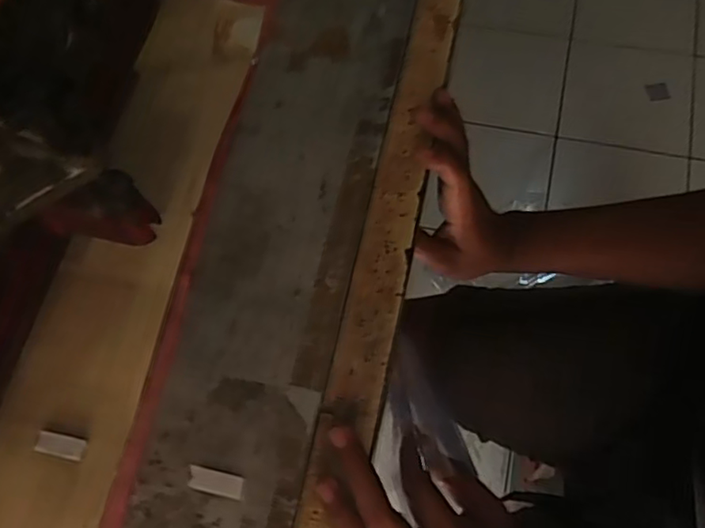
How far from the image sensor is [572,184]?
1.481 meters

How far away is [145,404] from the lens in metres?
0.378

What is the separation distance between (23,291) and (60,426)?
0.279ft

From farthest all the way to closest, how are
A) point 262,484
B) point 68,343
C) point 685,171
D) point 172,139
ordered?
point 685,171 → point 172,139 → point 68,343 → point 262,484

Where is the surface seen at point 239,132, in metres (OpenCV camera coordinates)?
(-0.083, -0.096, 0.449)

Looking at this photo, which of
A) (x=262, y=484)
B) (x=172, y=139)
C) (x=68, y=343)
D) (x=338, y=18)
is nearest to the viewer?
(x=262, y=484)

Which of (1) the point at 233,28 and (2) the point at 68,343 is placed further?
(1) the point at 233,28

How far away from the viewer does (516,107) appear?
1.602m

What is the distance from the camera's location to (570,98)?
1.600m

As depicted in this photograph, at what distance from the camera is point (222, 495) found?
35.0 cm

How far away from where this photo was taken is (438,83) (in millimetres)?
461

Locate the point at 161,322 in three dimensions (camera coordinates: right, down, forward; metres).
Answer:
(-0.123, 0.037, 0.396)

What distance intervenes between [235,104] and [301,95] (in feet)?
0.164

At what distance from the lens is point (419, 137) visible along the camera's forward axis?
0.446 m

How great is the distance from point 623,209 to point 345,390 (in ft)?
1.058

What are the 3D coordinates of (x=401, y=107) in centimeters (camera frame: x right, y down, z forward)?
(3.6, -11.5, 45.3)

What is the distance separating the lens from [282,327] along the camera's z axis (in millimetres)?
390

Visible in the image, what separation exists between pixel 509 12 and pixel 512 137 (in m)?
0.602

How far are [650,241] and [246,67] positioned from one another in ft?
1.200

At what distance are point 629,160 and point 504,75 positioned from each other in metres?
0.380

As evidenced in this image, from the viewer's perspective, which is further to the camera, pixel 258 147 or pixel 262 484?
pixel 258 147

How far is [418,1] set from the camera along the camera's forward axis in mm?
497

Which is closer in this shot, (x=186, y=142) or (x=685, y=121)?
(x=186, y=142)
